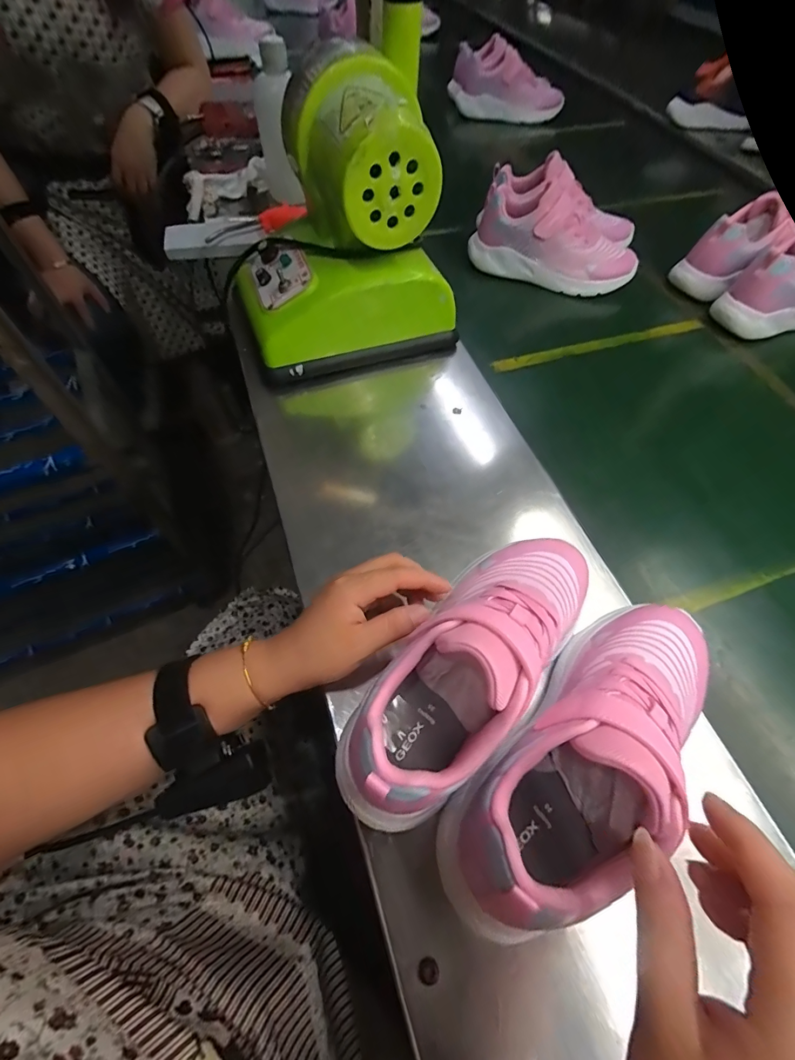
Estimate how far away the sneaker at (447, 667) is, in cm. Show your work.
Edge pixels: (577, 549), (352, 812)
Physical span across the line of sight ≈ 22.7 cm
Span in the image = √((577 - 352)² + (812 - 549)²) = 346 px
Focal length ≈ 430 px
Distance = focal length × physical span / span in the image = 430 × 22.7 / 346 = 28.2 cm
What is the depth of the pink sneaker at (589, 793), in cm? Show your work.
Edge pixels: (700, 626), (474, 930)
Physical span across the line of sight ≈ 22.5 cm
Span in the image = √((700 - 474)² + (930 - 626)²) = 379 px
Distance = focal length × physical span / span in the image = 430 × 22.5 / 379 = 25.5 cm
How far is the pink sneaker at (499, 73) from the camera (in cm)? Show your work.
Edge pixels: (447, 92), (562, 93)
Physical span across the line of sight ≈ 26.1 cm
Span in the image = √((562 - 447)² + (93 - 92)²) = 115 px
Distance = focal length × physical span / span in the image = 430 × 26.1 / 115 = 97.6 cm
